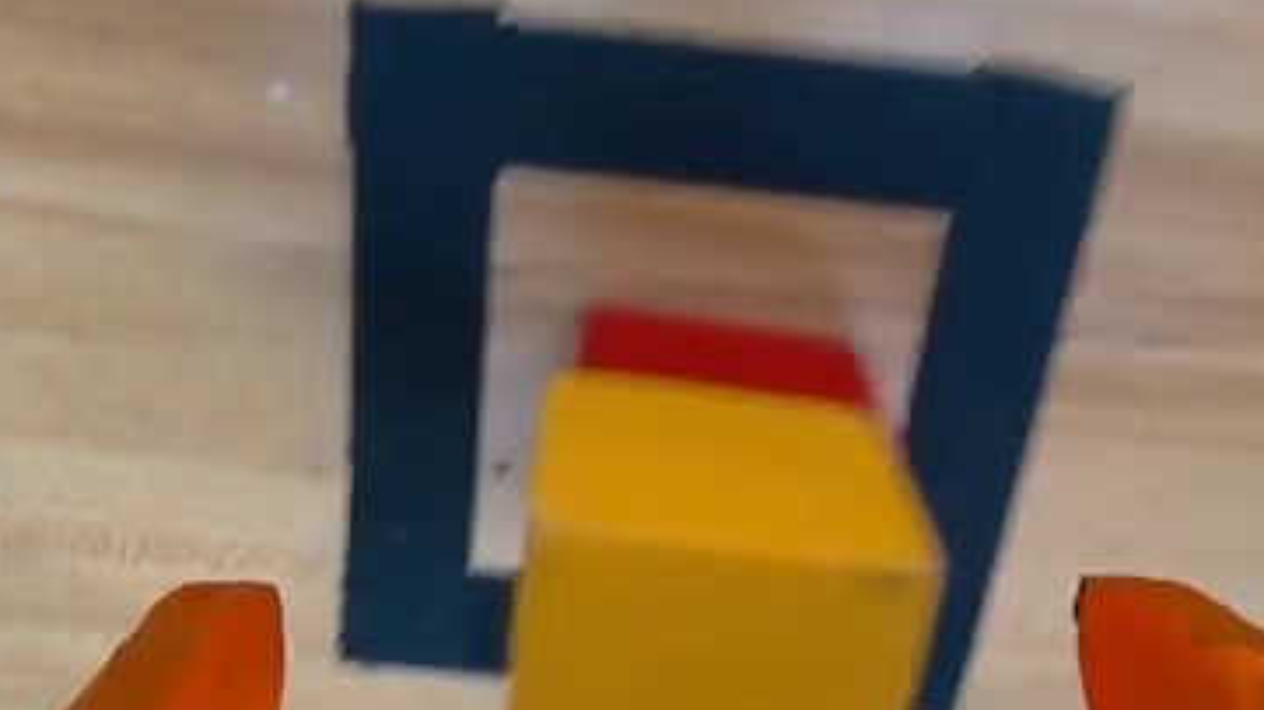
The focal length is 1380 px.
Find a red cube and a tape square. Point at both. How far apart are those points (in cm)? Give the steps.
Red cube: pixel (726, 351), depth: about 19.8 cm
Tape square: pixel (414, 351), depth: about 20.1 cm
Offset in the image plane: about 4.5 cm
Depth offset = 20.1 - 19.8 = 0.3 cm
Distance = sqrt(offset in the image plane^2 + depth offset^2) = sqrt(4.5^2 + 0.3^2) = 4.5 cm
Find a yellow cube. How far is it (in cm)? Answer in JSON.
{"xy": [719, 620], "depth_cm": 12.8}
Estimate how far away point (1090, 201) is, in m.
0.19
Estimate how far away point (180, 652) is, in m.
0.12
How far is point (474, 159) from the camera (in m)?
0.19
